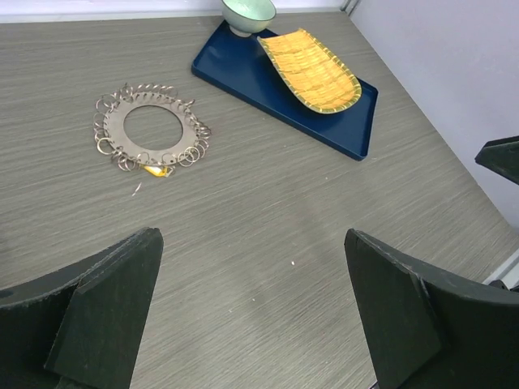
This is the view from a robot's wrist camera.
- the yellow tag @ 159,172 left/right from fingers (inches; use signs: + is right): -5
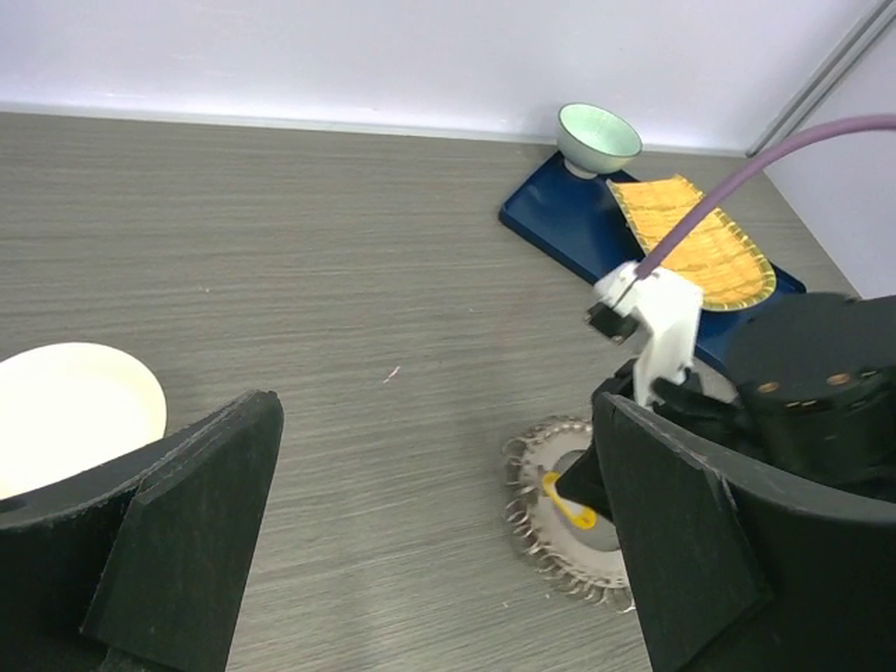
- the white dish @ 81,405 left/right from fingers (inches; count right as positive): -9
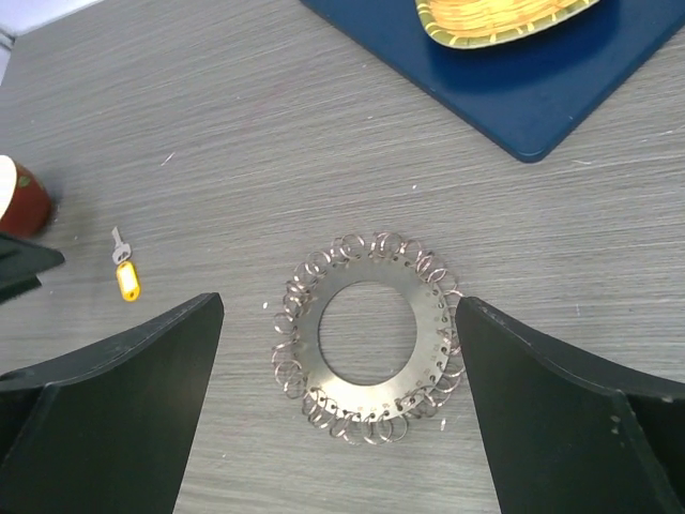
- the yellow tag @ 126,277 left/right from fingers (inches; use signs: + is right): -9
